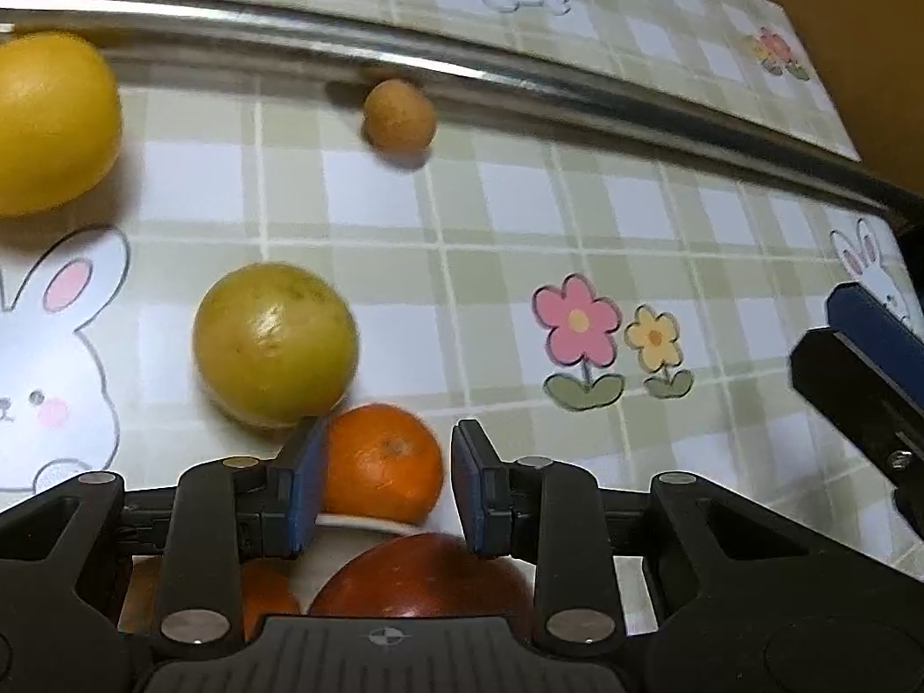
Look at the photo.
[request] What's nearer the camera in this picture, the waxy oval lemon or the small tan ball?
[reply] the waxy oval lemon
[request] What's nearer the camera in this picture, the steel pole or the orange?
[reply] the orange
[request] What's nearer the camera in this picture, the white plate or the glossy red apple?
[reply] the glossy red apple
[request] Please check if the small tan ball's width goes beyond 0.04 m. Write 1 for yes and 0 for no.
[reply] 0
